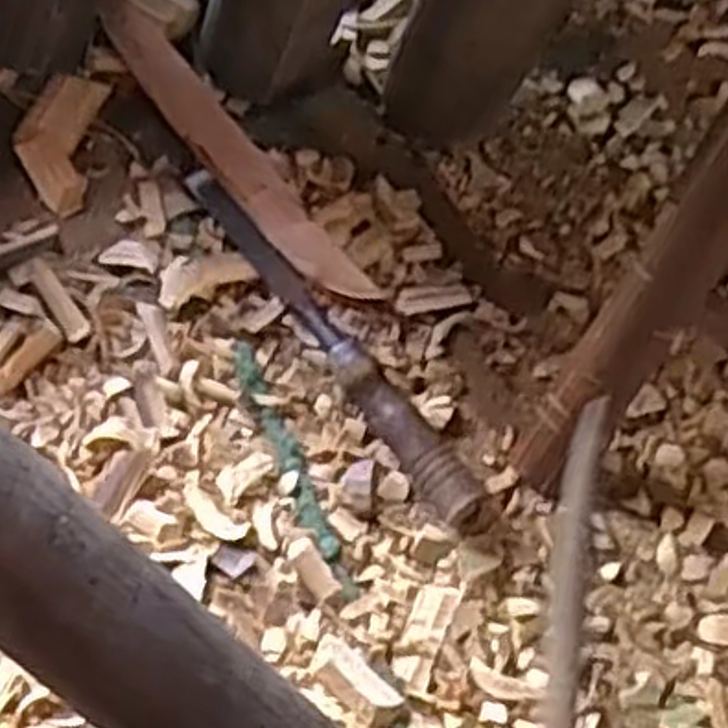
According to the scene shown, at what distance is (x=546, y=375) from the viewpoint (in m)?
0.633

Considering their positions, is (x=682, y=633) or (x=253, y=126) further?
(x=253, y=126)

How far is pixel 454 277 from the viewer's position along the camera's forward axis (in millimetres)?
649

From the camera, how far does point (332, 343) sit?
62.7cm

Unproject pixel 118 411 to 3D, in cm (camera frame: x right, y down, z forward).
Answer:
(-12.9, 2.5, 60.9)

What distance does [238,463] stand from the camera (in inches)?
23.81

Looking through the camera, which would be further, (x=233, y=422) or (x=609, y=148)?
(x=609, y=148)

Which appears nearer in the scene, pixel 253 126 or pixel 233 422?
pixel 233 422

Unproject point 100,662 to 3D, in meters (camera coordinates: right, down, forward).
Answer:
(-0.086, 0.097, 0.374)

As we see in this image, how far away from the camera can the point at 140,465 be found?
59.9cm

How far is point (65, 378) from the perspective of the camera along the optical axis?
24.41 inches

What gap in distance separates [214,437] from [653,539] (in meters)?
0.229

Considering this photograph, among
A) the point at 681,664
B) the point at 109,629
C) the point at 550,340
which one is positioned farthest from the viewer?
the point at 550,340

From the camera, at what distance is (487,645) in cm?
58.1

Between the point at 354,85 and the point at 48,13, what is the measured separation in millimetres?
183

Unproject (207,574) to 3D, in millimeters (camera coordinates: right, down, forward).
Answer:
(-79, 106, 582)

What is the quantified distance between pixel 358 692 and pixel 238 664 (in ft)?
0.588

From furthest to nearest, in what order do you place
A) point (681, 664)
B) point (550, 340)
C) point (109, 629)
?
point (550, 340) > point (681, 664) > point (109, 629)

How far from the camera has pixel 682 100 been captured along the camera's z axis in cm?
70.8

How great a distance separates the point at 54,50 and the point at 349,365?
25.3 cm

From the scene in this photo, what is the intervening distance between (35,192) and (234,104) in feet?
0.420

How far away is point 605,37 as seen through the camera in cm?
72.8

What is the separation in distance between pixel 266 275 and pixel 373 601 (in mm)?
188
